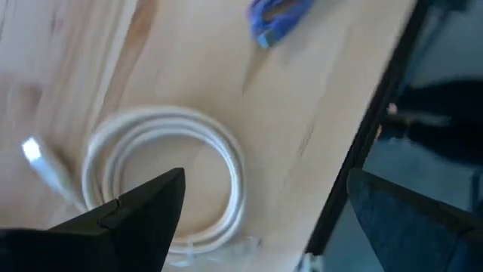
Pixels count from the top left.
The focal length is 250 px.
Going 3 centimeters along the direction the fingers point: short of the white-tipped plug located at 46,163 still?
yes
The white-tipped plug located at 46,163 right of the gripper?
no
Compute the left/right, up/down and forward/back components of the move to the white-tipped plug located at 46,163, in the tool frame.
16.5 centimeters to the left, 2.8 centimeters down, 7.5 centimeters forward
